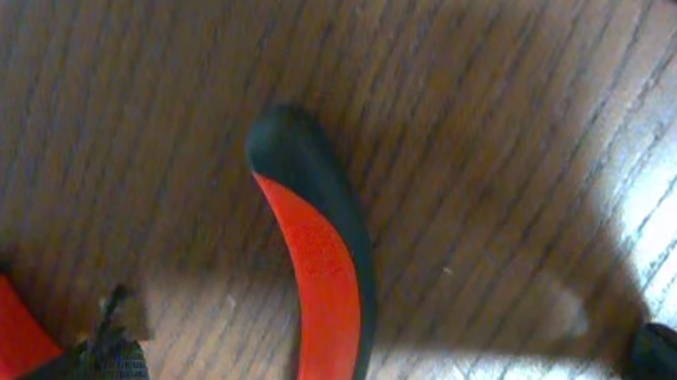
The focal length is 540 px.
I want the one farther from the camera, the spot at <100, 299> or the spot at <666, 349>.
spot at <100, 299>
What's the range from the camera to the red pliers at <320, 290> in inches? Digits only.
3.5
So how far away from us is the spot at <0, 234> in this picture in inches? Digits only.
4.3
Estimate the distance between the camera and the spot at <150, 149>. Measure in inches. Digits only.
3.8
